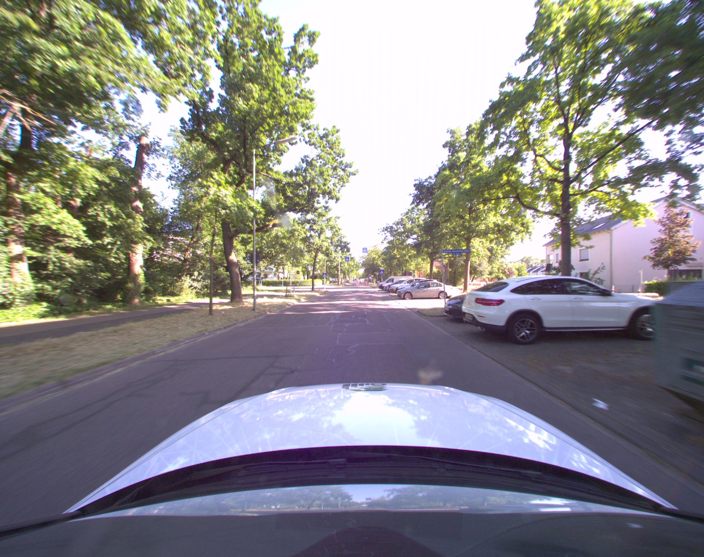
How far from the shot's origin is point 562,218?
1231cm

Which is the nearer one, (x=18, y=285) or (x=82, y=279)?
(x=18, y=285)

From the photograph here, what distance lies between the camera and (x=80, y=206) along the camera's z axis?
43.6 feet

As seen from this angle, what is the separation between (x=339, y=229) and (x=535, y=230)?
831 inches

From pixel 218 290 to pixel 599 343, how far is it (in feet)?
91.8

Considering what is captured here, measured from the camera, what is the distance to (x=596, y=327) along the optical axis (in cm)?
626

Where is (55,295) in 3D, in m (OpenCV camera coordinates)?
(-13.95, 0.80, 13.33)

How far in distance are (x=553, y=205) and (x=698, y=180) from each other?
5.25 m

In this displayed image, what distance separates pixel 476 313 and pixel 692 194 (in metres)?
11.3

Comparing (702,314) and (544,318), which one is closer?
(702,314)

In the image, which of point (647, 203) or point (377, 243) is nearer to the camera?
point (647, 203)

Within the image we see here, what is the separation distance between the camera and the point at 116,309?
13.8m

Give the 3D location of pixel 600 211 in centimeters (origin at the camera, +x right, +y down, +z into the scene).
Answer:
(1312, -348, 1389)

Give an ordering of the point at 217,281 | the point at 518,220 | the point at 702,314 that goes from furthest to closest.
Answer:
the point at 217,281
the point at 518,220
the point at 702,314

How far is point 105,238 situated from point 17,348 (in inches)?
337

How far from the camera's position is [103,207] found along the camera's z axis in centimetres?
1219

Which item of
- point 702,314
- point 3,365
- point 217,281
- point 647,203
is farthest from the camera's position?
point 217,281

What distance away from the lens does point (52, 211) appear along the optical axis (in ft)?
36.5

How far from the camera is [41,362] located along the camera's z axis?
5114mm

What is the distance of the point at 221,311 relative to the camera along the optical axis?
41.7 feet

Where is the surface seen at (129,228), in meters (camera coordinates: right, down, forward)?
(-11.18, -2.50, 14.17)

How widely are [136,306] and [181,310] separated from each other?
2988 mm

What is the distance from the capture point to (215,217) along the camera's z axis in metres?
12.1
